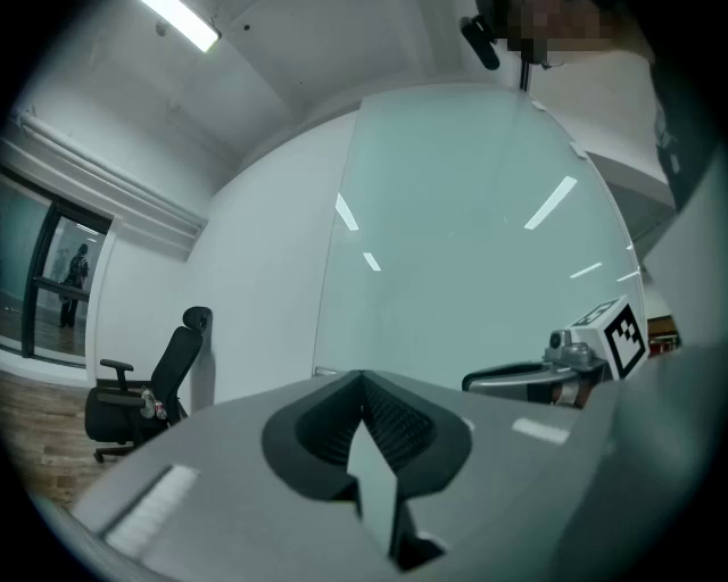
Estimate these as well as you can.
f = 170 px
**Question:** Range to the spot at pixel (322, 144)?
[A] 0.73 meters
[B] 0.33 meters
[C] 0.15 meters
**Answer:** [A]

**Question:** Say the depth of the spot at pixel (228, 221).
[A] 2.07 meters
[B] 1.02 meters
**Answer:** [B]

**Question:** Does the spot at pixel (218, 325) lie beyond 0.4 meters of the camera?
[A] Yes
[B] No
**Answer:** [A]

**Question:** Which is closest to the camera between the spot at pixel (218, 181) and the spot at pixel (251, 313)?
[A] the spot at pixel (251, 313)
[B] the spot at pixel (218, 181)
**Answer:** [A]

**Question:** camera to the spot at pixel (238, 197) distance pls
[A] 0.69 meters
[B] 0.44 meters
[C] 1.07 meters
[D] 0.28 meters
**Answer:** [C]

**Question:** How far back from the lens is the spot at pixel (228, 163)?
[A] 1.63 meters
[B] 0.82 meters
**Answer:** [A]

